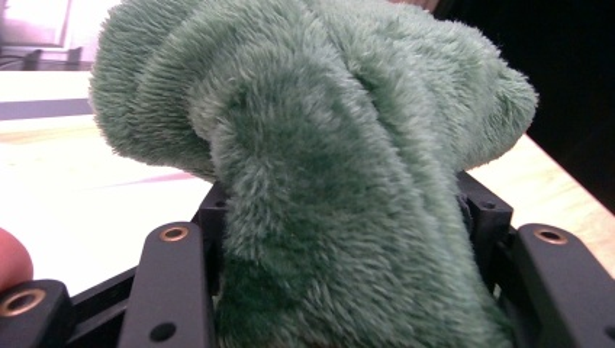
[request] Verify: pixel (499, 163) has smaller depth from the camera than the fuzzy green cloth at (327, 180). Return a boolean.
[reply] False
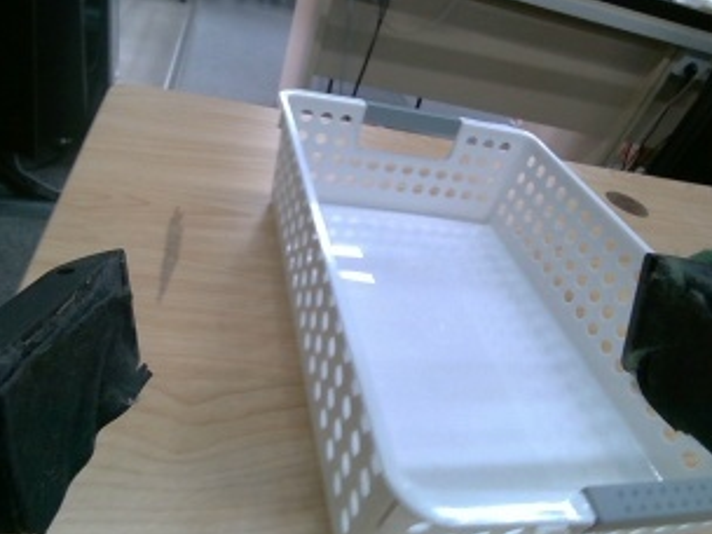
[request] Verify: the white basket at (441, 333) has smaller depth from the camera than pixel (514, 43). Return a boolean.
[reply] True
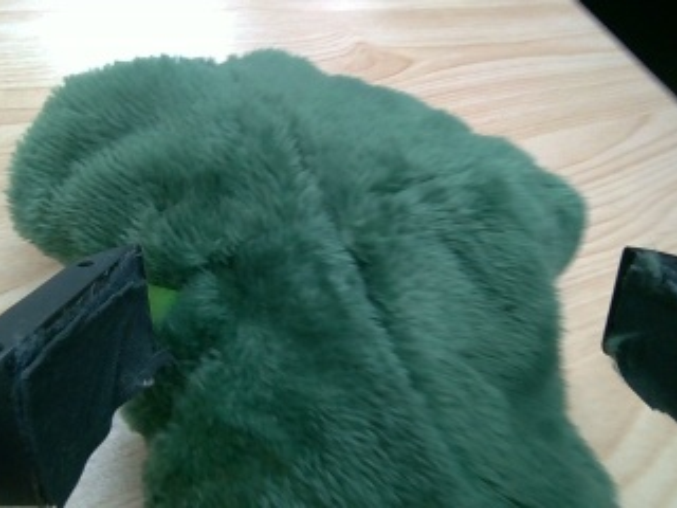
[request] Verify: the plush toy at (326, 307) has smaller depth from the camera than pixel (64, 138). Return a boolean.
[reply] True
